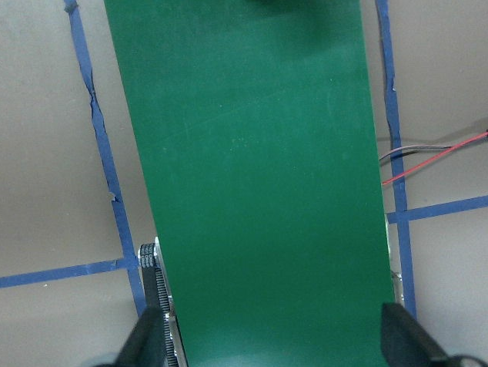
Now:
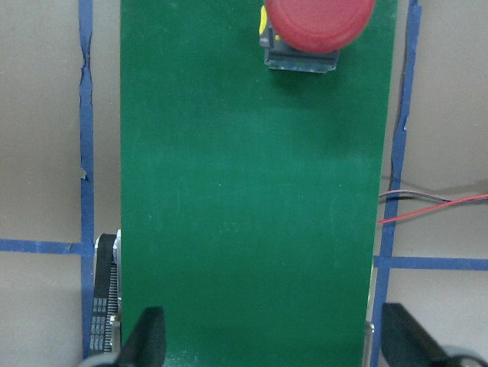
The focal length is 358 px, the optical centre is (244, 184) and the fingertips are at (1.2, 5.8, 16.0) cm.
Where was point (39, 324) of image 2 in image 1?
[104, 336]
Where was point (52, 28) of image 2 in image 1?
[57, 74]
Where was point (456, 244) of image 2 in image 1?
[466, 185]
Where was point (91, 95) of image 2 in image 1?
[104, 125]
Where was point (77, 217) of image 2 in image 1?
[116, 236]
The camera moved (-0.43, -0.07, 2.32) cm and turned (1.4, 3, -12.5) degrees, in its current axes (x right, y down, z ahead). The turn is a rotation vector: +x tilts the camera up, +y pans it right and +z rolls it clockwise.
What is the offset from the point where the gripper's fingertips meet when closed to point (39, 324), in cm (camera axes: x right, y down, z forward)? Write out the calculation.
In image 1: (104, 336)
Lens distortion: small, but there's too little parallax to triangulate reliably
Depth by eye ≈ 29.2 cm
Right of the camera = (x - centre x) · depth / focal length = (39 - 244) · 29.2 / 358 = -16.7 cm
Down from the camera = (y - centre y) · depth / focal length = (324 - 184) · 29.2 / 358 = 11.4 cm
From the fingertips = (right, down, depth) - fingertips = (-16.7, 11.4, 29.2) - (1.2, 5.8, 16.0) = (-17.9, 5.6, 13.2) cm
Is that point where the fingertips would close? no
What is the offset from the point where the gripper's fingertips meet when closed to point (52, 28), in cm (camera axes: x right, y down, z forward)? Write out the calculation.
In image 1: (57, 74)
Lens distortion: small
Corrected for the turn = (57, 74) rotated by (-1.4, -3, 12.5) degrees = (63, 40)
Disparity in y = 40 - 28 = 12 px
Pixels from centre = 40 - 184 = -144 px
Depth = (focal length · move down - pixels from centre · move ahead) / disparity = (358 · (-0.07) - (-144) · 2.32) / 12 = (-25.06 - (-334.08)) / 12 = 309.02 / 12 = 25.8 cm
Right of the camera = (x - centre x) · depth / focal length = (52 - 244) · 25.8 / 358 = -13.8 cm
Down from the camera = (y - centre y) · depth / focal length = (28 - 184) · 25.8 / 358 = -11.2 cm
From the fingertips = (right, down, depth) - fingertips = (-13.8, -11.2, 25.8) - (1.2, 5.8, 16.0) = (-15.0, -17.0, 9.8) cm
Is that point where the fingertips would close? no
